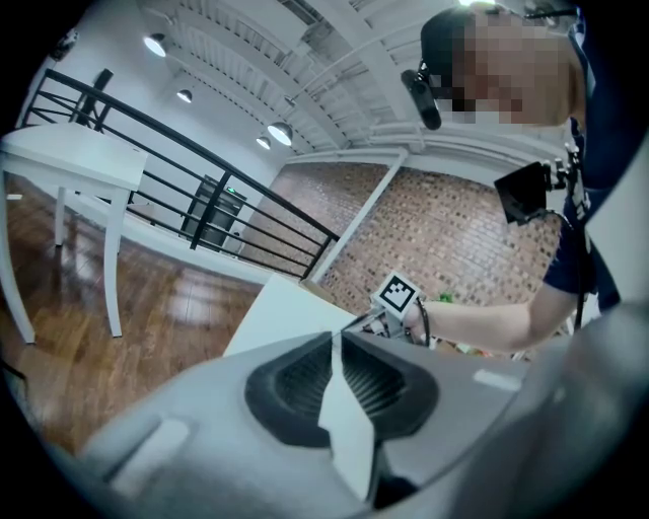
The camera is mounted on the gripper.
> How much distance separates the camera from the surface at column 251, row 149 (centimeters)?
Roughly 416.5 cm from the viewpoint.
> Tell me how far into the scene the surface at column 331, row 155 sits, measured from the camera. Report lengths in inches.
Roughly 121.6 in from the viewpoint.
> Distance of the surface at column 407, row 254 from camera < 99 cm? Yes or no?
No
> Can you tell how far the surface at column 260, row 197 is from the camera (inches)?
209.5 in, roughly.
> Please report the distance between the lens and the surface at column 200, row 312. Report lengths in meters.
Roughly 0.840 m from the viewpoint.
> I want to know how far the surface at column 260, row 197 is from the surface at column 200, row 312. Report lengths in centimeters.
It comes to 547.7 cm.
